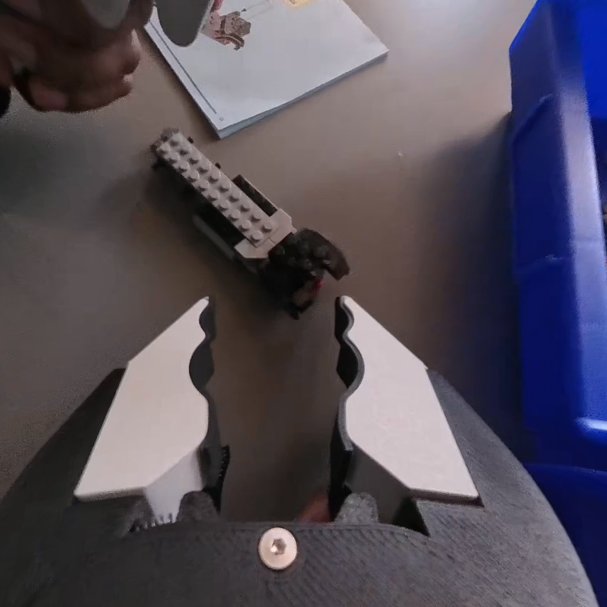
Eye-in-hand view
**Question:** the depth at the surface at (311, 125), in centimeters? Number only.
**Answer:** 21

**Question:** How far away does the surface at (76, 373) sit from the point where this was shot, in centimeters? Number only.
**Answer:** 15

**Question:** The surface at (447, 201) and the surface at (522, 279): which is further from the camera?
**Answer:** surface at (447, 201)

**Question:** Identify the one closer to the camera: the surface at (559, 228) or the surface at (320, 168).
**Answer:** surface at (559, 228)

